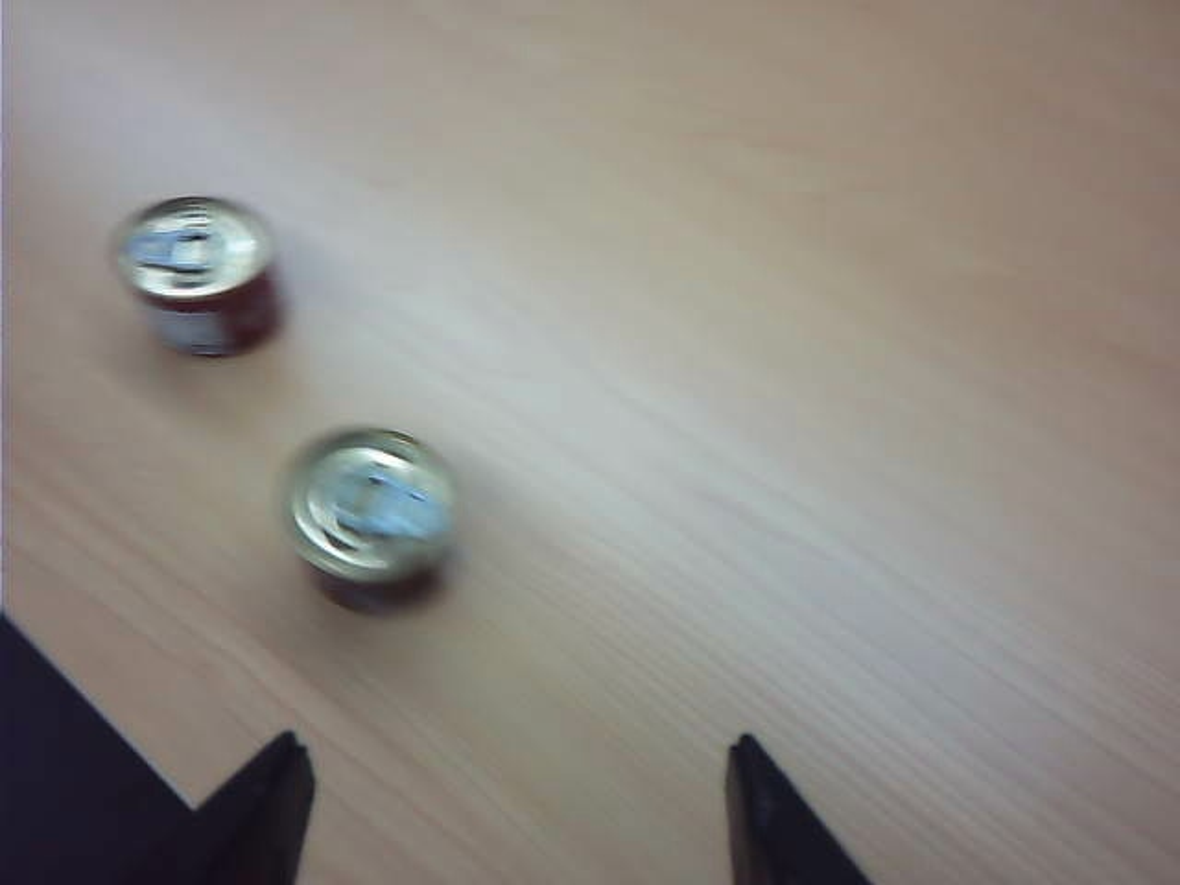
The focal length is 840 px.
- Can the hand, opened 9.6 cm, get around the red can? Reply YES or NO.
- YES
- What's the z-distance of the red can from the camera?
- Around 26.4 cm.
